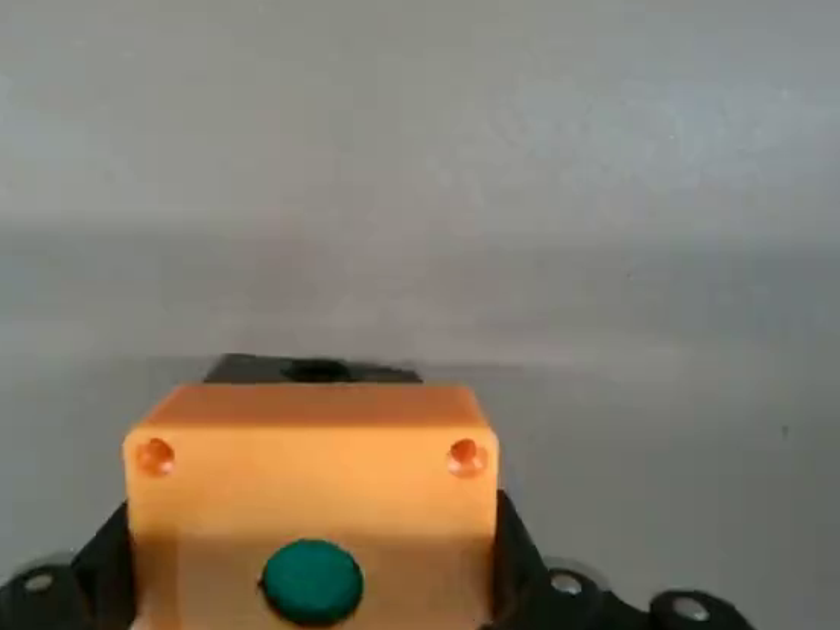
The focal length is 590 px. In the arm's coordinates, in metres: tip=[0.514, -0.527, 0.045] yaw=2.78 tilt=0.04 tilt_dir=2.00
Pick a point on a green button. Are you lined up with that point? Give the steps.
Green button: pixel (311, 579)
Where the gripper would land: (324, 504)
Offset right in the image ≈ -0.001 m
Offset up in the image ≈ 0.000 m
Image right, in the arm's axes = (cos(yaw), sin(yaw)) = (cos(2.78), sin(2.78)) = (-0.935, 0.354)
Image up, in the arm's axes = (-sin(yaw), cos(yaw)) = (-0.354, -0.935)
Move = offset right * image right + offset up * image up = -0.001 * (-0.935, 0.354) + 0.000 * (-0.354, -0.935) = (0.001, 0.000) m
Target = tip + move = (0.514, -0.527) + (0.001, 0.000) = (0.515, -0.527) m
Length of the move = sqrt(0.001^2 + 0.000^2) = 0.001 m
Lined up (within 0.02 m)? 0.001 < 0.02, so yes
